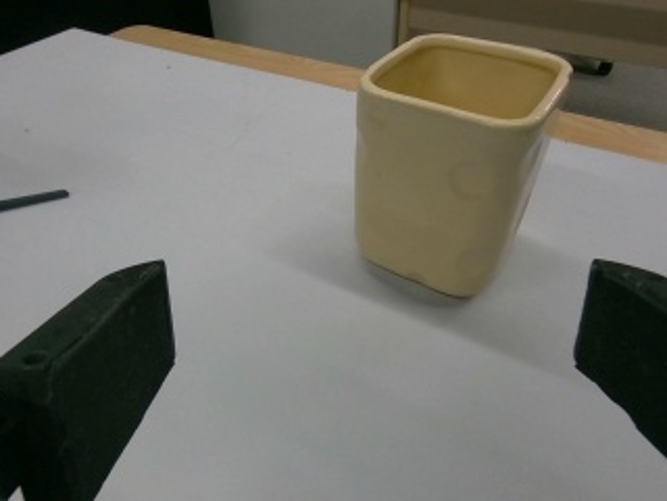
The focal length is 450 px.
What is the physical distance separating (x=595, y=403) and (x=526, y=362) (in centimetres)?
3.3

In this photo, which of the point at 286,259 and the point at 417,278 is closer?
the point at 417,278

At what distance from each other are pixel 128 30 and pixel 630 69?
6.544ft

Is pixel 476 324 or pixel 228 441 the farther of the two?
pixel 476 324

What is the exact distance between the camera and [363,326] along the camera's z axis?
0.776 feet

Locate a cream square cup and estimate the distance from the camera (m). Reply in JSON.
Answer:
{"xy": [455, 165], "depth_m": 0.190}

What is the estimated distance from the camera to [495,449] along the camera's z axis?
190mm

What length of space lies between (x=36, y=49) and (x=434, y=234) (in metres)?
0.565

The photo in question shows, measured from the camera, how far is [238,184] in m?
0.331

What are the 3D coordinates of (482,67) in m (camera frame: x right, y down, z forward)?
(0.078, -0.095, 0.236)

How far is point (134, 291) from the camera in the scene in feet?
0.252

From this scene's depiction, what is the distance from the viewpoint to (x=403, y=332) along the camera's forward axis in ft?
0.765

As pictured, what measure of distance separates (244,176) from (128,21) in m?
1.299

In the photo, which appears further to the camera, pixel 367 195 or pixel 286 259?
pixel 286 259

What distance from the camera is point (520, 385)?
0.211 metres

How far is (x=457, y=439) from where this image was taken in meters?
0.193

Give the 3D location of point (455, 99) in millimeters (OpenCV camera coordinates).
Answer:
(68, -84, 253)

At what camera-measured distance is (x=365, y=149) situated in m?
0.212
